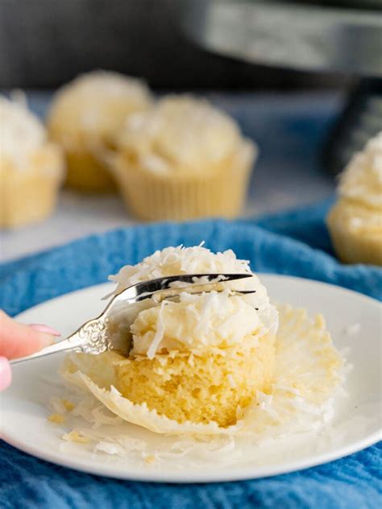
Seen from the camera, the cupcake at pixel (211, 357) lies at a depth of 45 centimetres.
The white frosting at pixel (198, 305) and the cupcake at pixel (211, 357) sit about 2 centimetres from each other.
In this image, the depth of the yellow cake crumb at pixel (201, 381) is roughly 46 centimetres.
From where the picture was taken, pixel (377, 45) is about 70 centimetres away.
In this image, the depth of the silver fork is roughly 47 centimetres.
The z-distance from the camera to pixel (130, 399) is 46 centimetres.
